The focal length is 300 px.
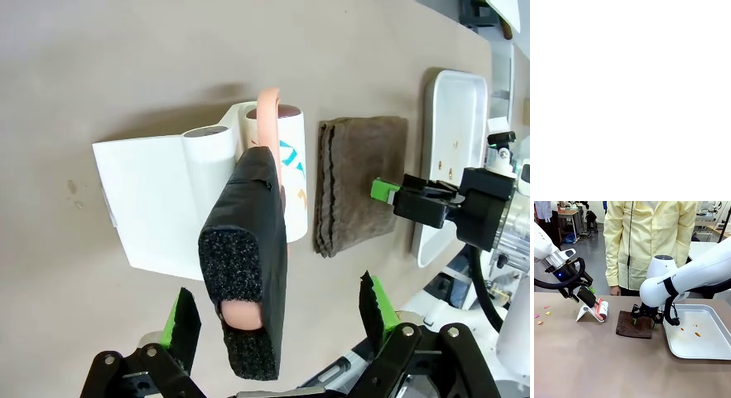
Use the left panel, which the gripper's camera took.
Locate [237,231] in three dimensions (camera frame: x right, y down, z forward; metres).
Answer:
(-0.010, 0.005, 0.089)

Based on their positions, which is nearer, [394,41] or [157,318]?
[157,318]

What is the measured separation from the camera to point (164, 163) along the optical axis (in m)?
0.166

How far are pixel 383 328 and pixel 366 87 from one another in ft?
0.975

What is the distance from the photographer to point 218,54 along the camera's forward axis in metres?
0.209

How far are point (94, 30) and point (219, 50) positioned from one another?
3.87 inches

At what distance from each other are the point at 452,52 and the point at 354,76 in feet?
1.027

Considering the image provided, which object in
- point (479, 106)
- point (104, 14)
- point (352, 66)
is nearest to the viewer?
point (104, 14)

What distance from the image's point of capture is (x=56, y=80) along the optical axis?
0.482 ft

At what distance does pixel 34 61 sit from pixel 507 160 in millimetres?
414

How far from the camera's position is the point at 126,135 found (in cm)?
19.2

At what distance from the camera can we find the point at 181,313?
4.72 inches

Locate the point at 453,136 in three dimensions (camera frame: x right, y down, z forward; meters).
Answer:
(0.368, -0.157, 0.513)

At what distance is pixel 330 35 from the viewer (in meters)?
0.264

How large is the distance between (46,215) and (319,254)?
0.977 ft

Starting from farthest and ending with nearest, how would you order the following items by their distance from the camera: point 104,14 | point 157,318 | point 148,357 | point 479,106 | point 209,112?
point 479,106, point 157,318, point 209,112, point 104,14, point 148,357

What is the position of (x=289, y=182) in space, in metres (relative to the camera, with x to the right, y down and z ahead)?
(0.014, -0.023, 0.218)

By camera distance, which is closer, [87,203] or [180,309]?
[180,309]

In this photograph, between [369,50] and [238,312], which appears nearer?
[238,312]

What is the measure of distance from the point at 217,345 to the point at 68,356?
166 mm

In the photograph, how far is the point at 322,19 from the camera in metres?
0.251

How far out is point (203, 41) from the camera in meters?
0.198

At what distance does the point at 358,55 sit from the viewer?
294 millimetres
